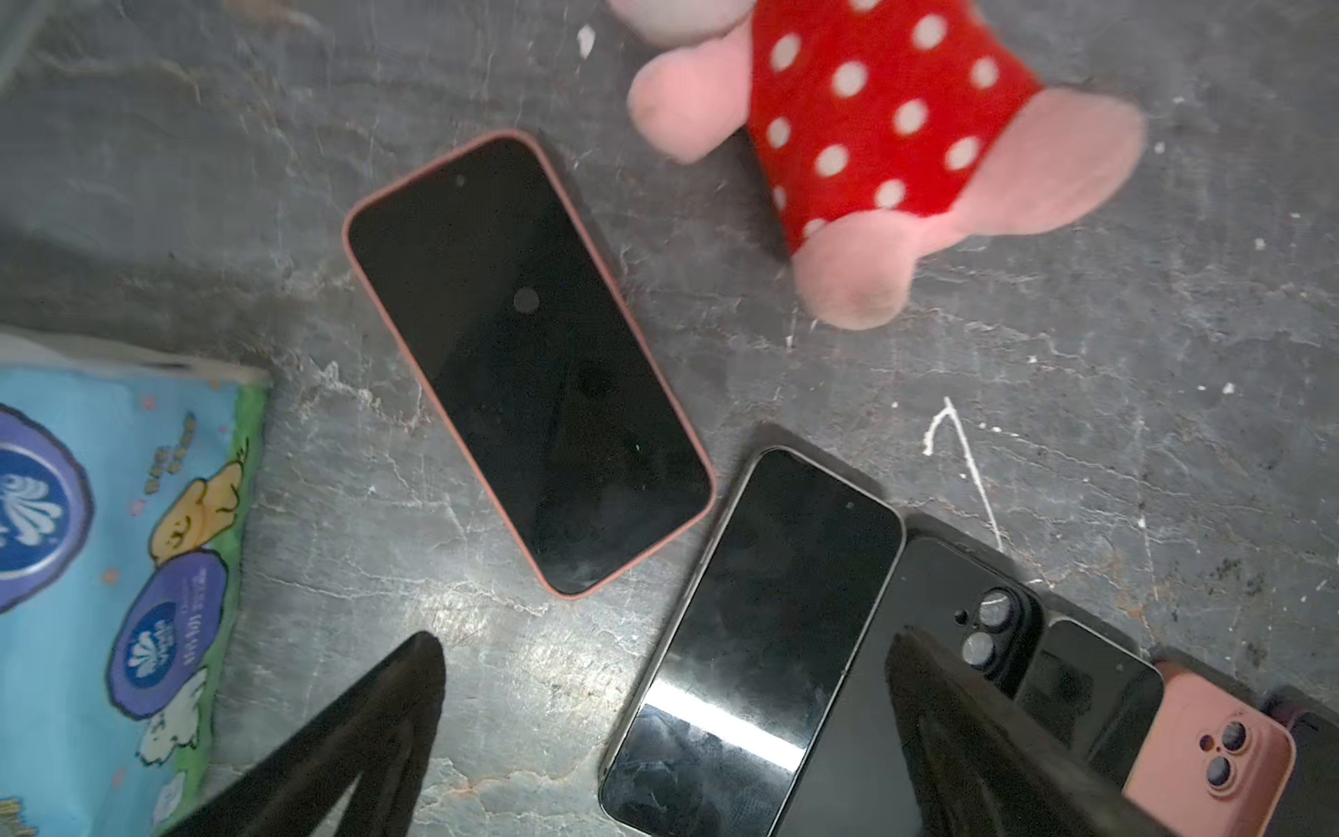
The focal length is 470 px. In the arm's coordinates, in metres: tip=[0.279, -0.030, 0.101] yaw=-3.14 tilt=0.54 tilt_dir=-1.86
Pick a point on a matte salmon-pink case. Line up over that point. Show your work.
Matte salmon-pink case: at (648, 543)
Going straight down, the gripper lands at: (631, 555)
Offset right in the image ≈ 0.007 m
Offset up in the image ≈ 0.004 m
Image right, in the arm's axes = (cos(yaw), sin(yaw)) = (cos(-3.14), sin(-3.14)) = (-1.000, -0.002)
Image up, in the arm's axes = (-sin(yaw), cos(yaw)) = (0.002, -1.000)
Move = offset right × image right + offset up × image up = 0.007 × (-1.000, -0.002) + 0.004 × (0.002, -1.000) = (-0.007, -0.004) m
Goal = tip + move = (0.279, -0.030) + (-0.007, -0.004) = (0.272, -0.034) m
Length of the move = √((-0.007)² + (-0.004)²) = 0.008 m
Already lined up (within 0.02 m)? 0.008 < 0.02, so yes
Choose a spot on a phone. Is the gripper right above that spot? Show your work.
Phone: at (529, 363)
Going straight down, the gripper lands at: (631, 555)
Offset right in the image ≈ -0.037 m
Offset up in the image ≈ 0.067 m
Image right, in the arm's axes = (cos(yaw), sin(yaw)) = (cos(-3.14), sin(-3.14)) = (-1.000, -0.002)
Image up, in the arm's axes = (-sin(yaw), cos(yaw)) = (0.002, -1.000)
Move = offset right × image right + offset up × image up = -0.037 × (-1.000, -0.002) + 0.067 × (0.002, -1.000) = (0.037, -0.067) m
Goal = tip + move = (0.279, -0.030) + (0.037, -0.067) = (0.316, -0.097) m
Length of the move = √(0.037² + (-0.067)²) = 0.077 m
Lined up (within 0.02 m)? 0.077 ≥ 0.02, so no
